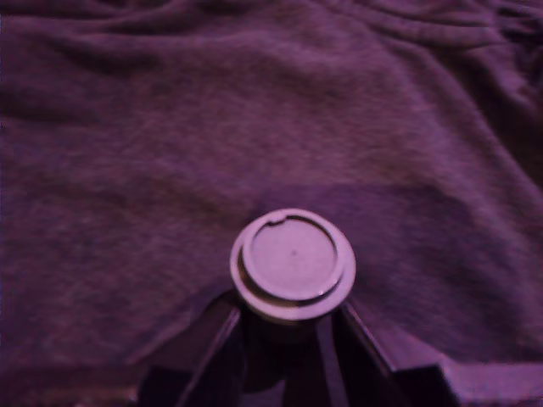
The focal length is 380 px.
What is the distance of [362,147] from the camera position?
17.7cm

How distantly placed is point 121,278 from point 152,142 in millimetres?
62

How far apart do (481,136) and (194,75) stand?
0.458 ft

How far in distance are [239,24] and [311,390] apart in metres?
0.17

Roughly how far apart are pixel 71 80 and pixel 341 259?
0.489ft

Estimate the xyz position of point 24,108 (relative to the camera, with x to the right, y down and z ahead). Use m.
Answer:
(-0.110, -0.044, 0.170)

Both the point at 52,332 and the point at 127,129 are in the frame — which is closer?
the point at 52,332

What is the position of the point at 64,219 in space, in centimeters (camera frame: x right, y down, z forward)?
(-8.1, 0.5, 14.9)

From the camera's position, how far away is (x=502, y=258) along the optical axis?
16.0 centimetres

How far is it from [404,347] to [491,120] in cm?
15.2

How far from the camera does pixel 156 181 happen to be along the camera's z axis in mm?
161

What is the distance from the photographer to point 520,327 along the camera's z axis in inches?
5.84

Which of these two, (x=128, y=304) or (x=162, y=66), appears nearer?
(x=128, y=304)

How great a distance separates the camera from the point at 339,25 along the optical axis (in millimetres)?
198

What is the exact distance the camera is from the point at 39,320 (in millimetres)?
127

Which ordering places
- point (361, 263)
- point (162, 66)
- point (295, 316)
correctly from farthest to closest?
point (162, 66) > point (361, 263) > point (295, 316)

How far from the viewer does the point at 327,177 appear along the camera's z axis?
0.563 feet

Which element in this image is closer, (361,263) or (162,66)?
(361,263)

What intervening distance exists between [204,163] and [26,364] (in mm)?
95

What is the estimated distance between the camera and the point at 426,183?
171mm

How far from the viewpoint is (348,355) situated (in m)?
0.10

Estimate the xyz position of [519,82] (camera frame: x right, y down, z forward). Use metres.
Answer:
(0.122, -0.062, 0.191)

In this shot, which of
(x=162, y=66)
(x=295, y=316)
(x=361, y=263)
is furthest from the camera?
(x=162, y=66)
